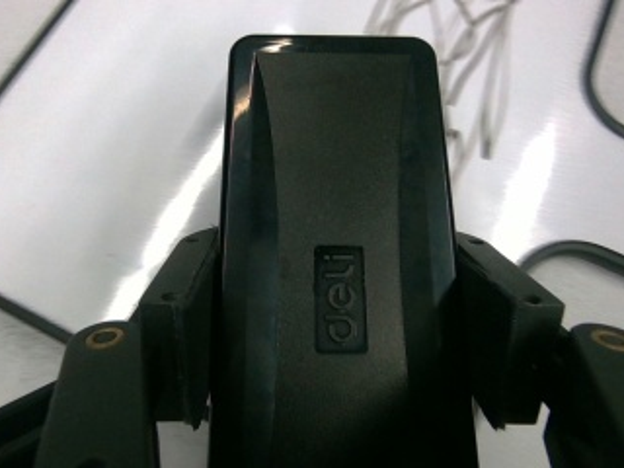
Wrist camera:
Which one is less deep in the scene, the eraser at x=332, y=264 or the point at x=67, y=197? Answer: The eraser at x=332, y=264
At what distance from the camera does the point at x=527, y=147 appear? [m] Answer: Around 0.128 m
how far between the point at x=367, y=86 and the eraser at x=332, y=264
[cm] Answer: Around 3.8 cm
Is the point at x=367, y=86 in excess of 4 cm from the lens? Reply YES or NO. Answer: YES
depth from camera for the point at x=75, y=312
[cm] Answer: Around 11.1 cm
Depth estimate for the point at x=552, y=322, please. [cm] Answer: Around 6.5 cm
